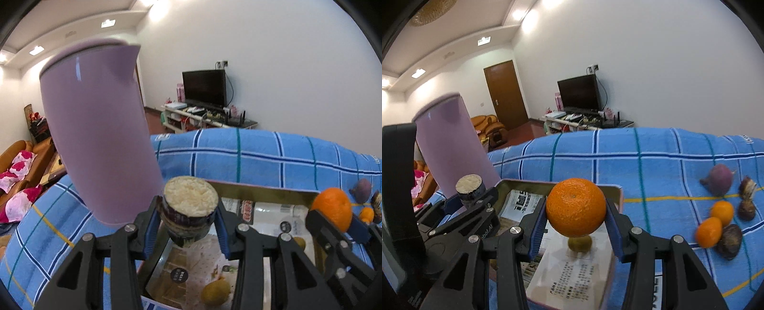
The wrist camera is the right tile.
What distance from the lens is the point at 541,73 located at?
8.046ft

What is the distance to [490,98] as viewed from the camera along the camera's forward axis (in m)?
3.288

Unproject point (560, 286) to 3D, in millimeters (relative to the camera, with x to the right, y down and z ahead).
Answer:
(-15, 132, 118)

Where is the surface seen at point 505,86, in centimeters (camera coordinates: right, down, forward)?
(-198.8, -221.7, 339.6)

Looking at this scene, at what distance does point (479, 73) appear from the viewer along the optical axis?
2.803m

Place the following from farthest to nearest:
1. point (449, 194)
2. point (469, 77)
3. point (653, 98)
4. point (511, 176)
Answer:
1. point (469, 77)
2. point (653, 98)
3. point (511, 176)
4. point (449, 194)

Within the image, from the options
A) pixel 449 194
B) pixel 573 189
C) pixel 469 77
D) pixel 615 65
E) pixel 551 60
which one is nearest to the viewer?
pixel 573 189

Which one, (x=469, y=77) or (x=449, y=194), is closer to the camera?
(x=449, y=194)

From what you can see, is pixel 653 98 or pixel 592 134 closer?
pixel 592 134

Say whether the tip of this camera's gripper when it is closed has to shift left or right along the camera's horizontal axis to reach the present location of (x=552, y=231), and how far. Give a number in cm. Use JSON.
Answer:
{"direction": "left", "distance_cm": 3.2}

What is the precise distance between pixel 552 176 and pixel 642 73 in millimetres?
1324

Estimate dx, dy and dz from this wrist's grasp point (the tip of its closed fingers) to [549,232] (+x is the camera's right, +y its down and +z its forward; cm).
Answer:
(-3.6, 5.6, 5.4)

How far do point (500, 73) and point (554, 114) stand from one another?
106.93 inches

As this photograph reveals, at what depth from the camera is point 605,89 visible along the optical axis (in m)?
1.497

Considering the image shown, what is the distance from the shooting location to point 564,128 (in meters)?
1.980

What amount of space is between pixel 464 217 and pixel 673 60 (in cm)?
138.4

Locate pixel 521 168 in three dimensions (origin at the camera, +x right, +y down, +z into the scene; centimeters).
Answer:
(-11.2, 0.8, 29.4)

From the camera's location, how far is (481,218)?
96 millimetres

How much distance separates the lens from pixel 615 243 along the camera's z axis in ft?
0.248

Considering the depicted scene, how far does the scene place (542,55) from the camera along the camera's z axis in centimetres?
211.4

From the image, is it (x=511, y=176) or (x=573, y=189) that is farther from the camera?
(x=511, y=176)

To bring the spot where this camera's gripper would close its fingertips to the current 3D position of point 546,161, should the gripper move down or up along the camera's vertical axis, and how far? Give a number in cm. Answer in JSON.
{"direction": "up", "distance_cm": 4.2}

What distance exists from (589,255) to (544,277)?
59 millimetres

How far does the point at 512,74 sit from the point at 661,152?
4.516m

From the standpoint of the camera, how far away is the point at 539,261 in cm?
14.7

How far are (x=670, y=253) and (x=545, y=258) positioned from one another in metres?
0.145

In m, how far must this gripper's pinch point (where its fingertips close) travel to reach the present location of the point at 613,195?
0.073
